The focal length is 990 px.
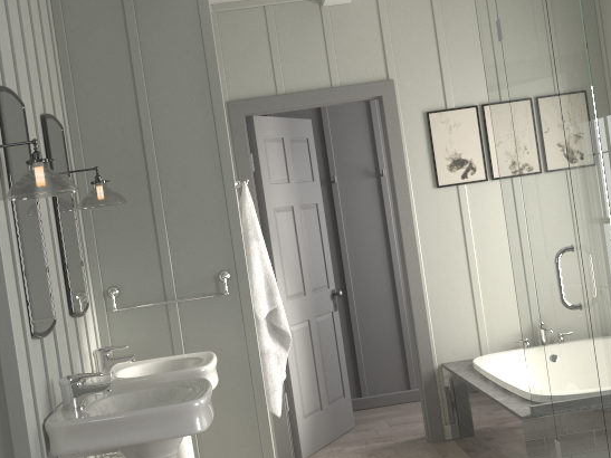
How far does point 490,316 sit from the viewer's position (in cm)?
598

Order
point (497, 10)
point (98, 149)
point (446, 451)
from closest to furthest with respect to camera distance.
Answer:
point (497, 10)
point (98, 149)
point (446, 451)

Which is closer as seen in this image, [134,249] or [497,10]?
[497,10]

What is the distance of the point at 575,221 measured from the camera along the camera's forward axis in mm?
3402

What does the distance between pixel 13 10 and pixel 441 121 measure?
2.89m

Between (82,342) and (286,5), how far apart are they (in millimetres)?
2623

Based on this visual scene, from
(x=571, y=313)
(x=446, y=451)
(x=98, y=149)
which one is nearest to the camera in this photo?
(x=571, y=313)

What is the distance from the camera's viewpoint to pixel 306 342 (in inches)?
244

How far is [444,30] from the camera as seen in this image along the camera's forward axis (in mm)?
5965

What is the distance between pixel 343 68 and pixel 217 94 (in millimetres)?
1301

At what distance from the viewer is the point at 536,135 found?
3.69m

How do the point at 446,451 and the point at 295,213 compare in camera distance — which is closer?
the point at 446,451

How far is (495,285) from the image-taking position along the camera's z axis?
598cm

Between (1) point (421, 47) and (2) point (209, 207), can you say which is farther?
(1) point (421, 47)

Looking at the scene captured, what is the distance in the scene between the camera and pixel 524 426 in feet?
14.1

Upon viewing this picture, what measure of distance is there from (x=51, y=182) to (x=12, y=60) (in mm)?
818

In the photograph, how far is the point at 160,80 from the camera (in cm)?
483

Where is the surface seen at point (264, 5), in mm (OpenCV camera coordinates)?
(-245, -1331, 5877)

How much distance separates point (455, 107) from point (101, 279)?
95.9 inches

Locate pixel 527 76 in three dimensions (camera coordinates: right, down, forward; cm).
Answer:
(83, -57, 370)

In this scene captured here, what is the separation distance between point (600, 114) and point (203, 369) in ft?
6.25

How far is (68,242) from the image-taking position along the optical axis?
4.20 metres

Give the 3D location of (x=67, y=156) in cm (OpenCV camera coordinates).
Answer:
(-108, -33, 447)
